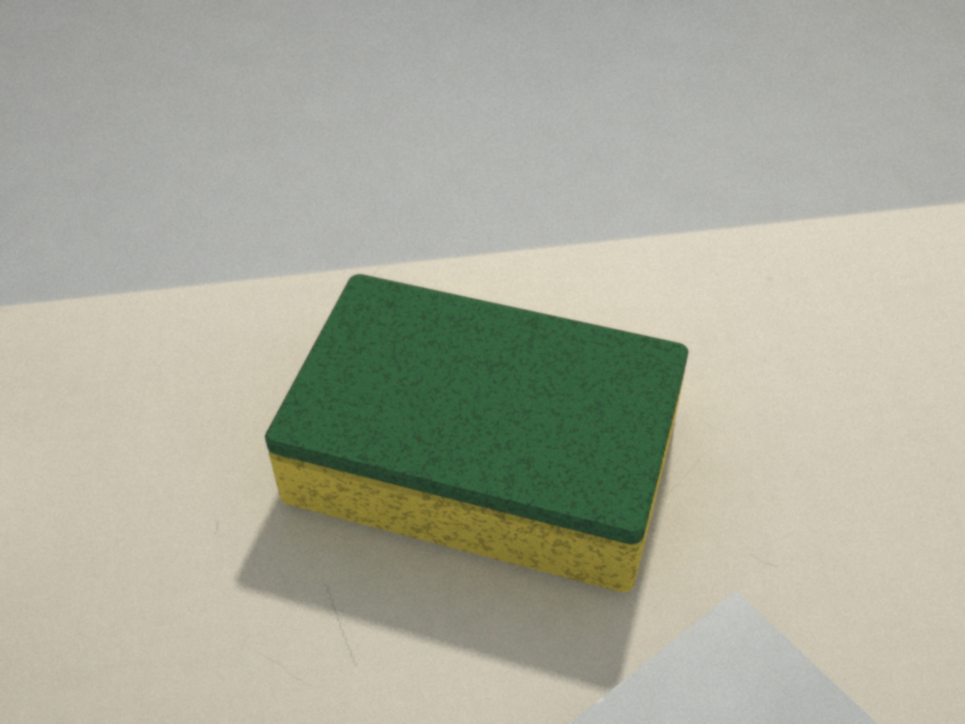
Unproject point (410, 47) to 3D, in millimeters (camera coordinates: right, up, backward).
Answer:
(-106, 464, -1644)

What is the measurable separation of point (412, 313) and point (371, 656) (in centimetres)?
10.0

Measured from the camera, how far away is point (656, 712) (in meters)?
0.271

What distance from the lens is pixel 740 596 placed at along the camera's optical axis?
0.957 feet

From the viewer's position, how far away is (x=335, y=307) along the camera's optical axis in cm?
33.3

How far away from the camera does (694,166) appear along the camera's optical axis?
1.462 metres

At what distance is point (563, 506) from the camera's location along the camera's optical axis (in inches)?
11.27

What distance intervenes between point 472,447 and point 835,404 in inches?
4.86

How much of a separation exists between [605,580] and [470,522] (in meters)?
0.040

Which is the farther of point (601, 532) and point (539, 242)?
point (539, 242)

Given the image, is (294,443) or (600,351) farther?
(600,351)

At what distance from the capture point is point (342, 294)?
1.105 ft

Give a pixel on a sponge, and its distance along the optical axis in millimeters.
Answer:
(482, 429), 303 millimeters

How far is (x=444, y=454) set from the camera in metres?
0.297

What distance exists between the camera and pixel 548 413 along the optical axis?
0.306 meters

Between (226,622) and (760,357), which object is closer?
(226,622)

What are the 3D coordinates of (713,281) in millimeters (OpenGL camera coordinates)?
(79, 27, -383)

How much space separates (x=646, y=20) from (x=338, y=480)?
4.967 feet
